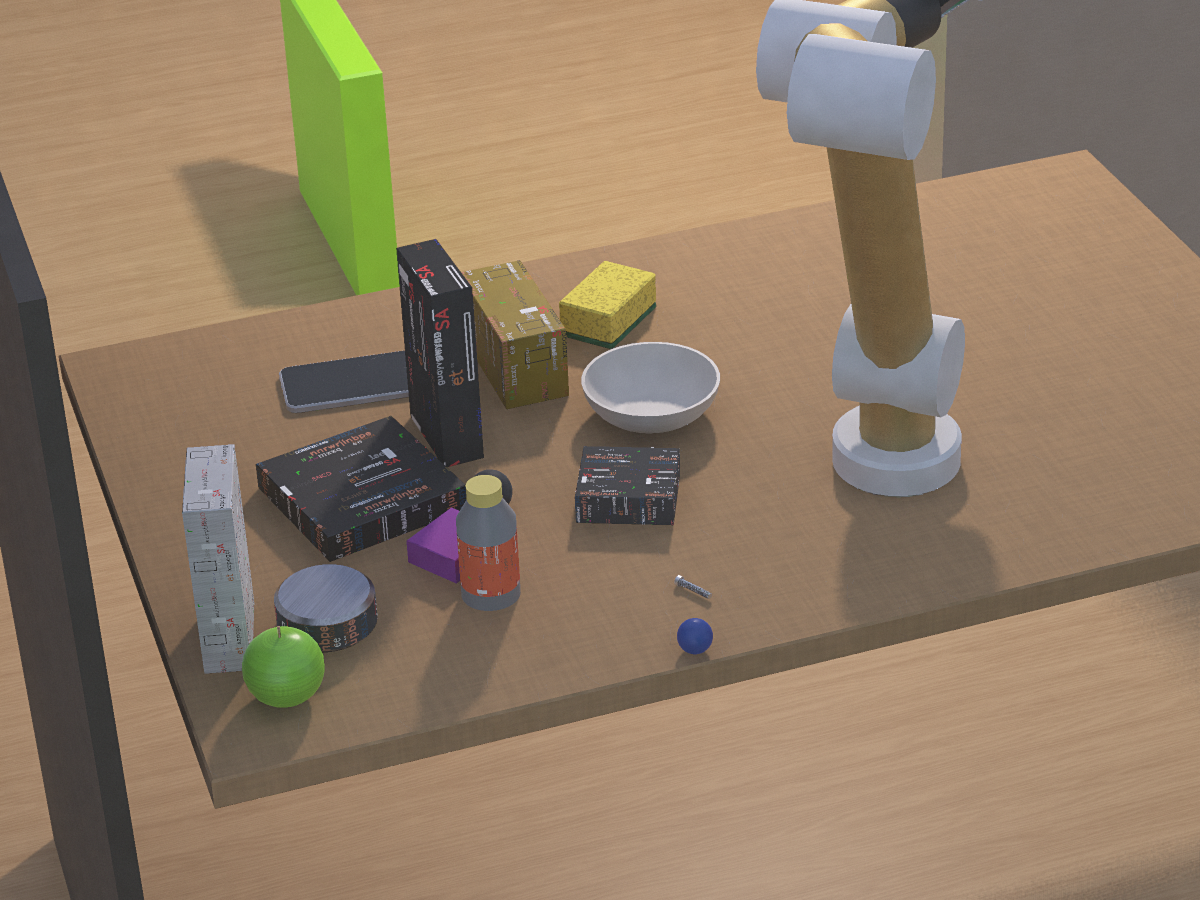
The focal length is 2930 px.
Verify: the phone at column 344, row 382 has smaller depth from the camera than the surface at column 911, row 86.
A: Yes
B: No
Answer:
B
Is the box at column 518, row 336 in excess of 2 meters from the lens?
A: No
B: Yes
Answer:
B
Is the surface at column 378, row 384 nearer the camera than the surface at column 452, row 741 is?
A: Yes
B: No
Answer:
B
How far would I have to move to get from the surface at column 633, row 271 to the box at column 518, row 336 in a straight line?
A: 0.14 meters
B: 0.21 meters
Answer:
B
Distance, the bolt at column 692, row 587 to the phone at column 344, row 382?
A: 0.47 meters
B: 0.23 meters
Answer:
A
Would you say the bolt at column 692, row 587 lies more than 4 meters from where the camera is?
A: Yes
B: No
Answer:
B
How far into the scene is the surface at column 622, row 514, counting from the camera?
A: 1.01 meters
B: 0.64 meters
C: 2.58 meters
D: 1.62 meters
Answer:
C
